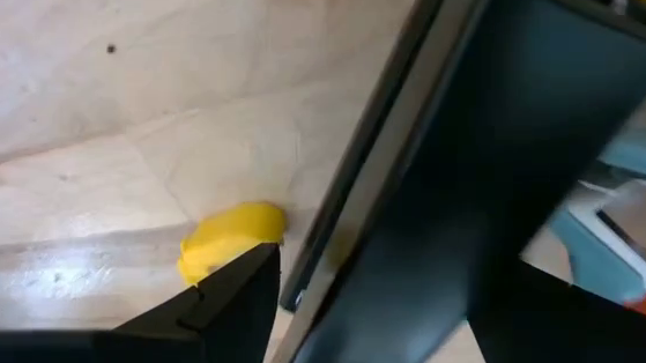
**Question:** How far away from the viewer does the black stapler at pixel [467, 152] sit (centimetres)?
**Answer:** around 5.7 cm

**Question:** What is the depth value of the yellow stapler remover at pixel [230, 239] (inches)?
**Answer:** around 5.1 in

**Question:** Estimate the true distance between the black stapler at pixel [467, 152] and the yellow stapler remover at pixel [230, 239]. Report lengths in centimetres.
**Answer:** around 9.5 cm

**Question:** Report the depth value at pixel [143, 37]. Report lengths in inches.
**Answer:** around 4.0 in

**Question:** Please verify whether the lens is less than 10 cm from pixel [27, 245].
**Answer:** no

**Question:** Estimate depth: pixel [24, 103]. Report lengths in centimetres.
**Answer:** around 12.6 cm

